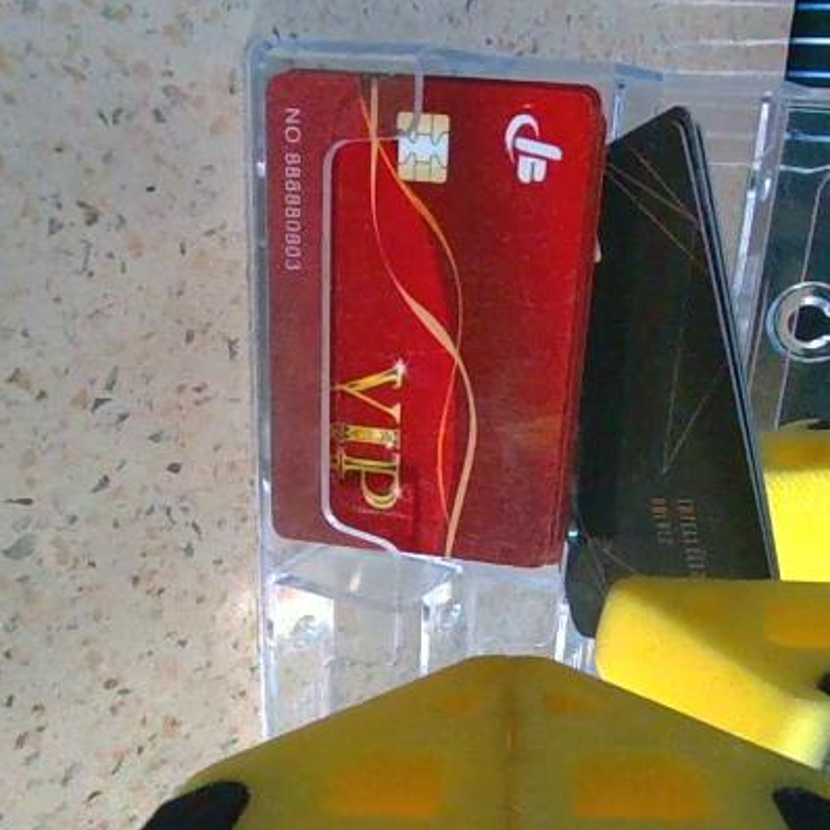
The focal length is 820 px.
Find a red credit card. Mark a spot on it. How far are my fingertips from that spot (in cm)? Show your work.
Where the fingertips would meet: at (507, 695), depth ≈ 9.3 cm
Red credit card: at (451, 201), depth ≈ 13.5 cm
Forward = object depth - fingertip depth = 13.5 - 9.3 = 4.2 cm
Right of the fingertips ≈ -0.9 cm
Down from the fingertips ≈ -6.7 cm
Total distance = √(forward² + right² + down²) = √(4.2² + (-0.9)² + (-6.7)²) = 8.0 cm
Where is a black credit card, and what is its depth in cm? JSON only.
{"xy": [670, 491], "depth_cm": 13.9}
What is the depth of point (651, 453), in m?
0.141
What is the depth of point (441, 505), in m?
0.153
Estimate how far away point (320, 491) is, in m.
0.155
